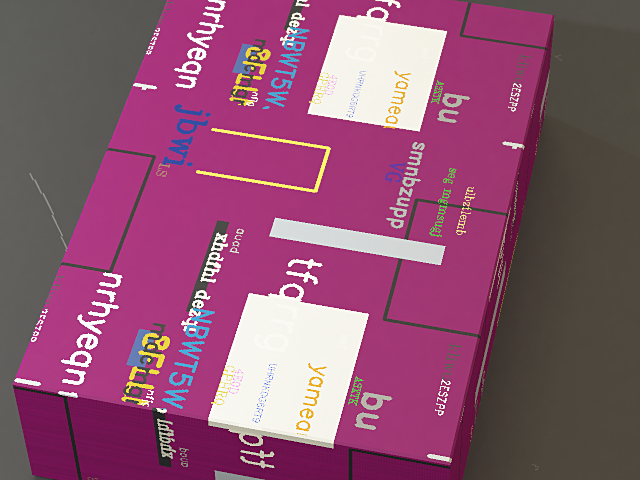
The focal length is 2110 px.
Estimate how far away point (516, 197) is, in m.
0.815
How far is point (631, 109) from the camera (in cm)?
90.3
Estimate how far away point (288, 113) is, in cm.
82.4
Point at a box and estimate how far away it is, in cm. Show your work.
Location: (293, 246)
Endpoints: (88, 198), (504, 292)
Span in pixels = sqrt((504 - 88)^2 + (292 - 198)^2) = 426 px
Physical span: about 16.4 cm
Depth = focal length * physical span / span in pixels = 2110 * 16.4 / 426 = 81.2 cm
